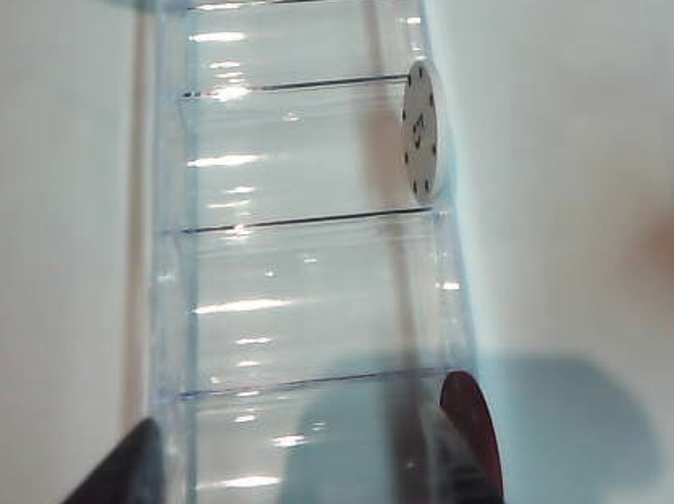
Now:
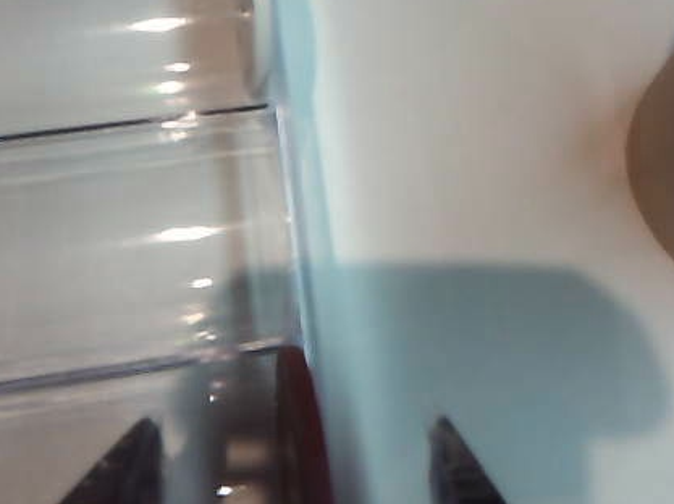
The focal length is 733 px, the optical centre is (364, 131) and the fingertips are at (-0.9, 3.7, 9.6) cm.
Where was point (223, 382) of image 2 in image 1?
[398, 394]
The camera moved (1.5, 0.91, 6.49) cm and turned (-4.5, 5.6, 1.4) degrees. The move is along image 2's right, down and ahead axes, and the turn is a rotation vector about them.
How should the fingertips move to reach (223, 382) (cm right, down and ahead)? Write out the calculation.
Match in image 1: (398, 394)
Lens distortion: small
Without the rotation = (398, 394) rotated by (4.5, -5.6, -1.4) degrees = (332, 331)
Shift in x = 332 - 223 = 109 px
Pixels from centre = 332 - 364 = -32 px
Depth = (focal length * move right - pixels from centre * move ahead) / shift = (733 * 1.5 - (-32) * 6.49) / 109 = (1099.5 - (-207.68)) / 109 = 1307.18 / 109 = 12.0 cm
Right of the camera = (x - centre x) * depth / focal length = (223 - 364) * 12.0 / 733 = -2.3 cm
Down from the camera = (y - centre y) * depth / focal length = (382 - 131) * 12.0 / 733 = 4.1 cm
Offset = (right, down, depth) - fingertips = (-2.3, 4.1, 12.0) - (-0.9, 3.7, 9.6) = (-1.4, 0.4, 2.4) cm
Between the fingers? no
